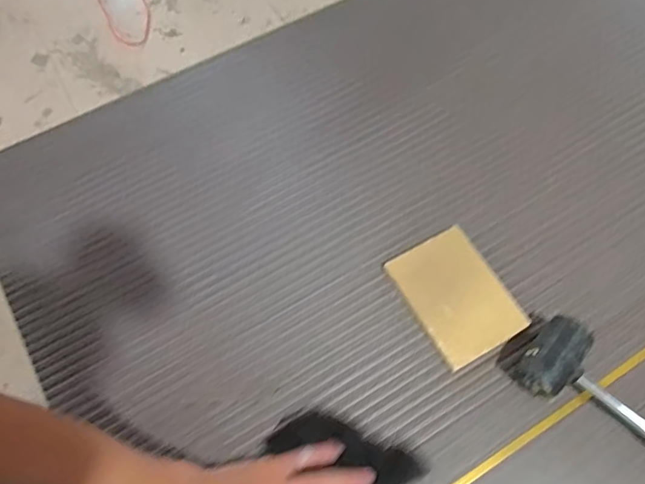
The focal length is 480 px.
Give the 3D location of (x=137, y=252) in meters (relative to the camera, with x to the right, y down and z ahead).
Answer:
(-0.213, 0.015, 0.587)

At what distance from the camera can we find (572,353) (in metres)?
0.426

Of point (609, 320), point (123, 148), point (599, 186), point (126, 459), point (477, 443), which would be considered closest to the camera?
point (126, 459)

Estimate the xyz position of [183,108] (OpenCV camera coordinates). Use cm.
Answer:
(-17.4, -16.6, 66.6)

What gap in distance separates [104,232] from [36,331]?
133 millimetres

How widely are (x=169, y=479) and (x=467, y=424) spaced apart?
0.279m

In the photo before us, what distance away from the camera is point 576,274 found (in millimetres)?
522

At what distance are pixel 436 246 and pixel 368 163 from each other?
142mm

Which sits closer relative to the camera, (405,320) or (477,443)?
(477,443)

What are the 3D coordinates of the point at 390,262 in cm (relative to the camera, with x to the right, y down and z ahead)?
(7.7, 2.5, 54.1)

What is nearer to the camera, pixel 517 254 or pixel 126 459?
pixel 126 459

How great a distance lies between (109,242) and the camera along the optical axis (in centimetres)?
59.5

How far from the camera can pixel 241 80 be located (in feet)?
2.227

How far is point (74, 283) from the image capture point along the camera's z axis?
0.569 metres

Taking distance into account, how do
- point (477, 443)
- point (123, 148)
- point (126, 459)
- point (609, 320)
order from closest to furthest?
point (126, 459) → point (477, 443) → point (609, 320) → point (123, 148)

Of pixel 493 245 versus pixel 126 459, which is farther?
pixel 493 245

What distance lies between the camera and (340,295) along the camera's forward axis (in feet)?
1.728

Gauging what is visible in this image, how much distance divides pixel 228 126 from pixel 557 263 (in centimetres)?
43.3

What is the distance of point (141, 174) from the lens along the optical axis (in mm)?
619

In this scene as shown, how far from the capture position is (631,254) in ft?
1.733

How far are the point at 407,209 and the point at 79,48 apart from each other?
203.1 cm

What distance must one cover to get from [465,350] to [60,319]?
1.440ft

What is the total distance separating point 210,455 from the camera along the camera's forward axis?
0.457 meters
